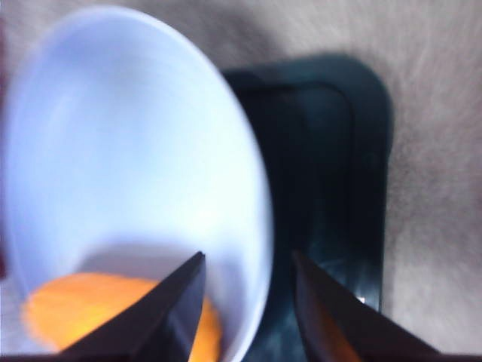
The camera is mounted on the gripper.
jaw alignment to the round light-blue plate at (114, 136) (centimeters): left: 8.2; up: 2.2
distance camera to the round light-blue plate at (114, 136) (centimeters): 20.9
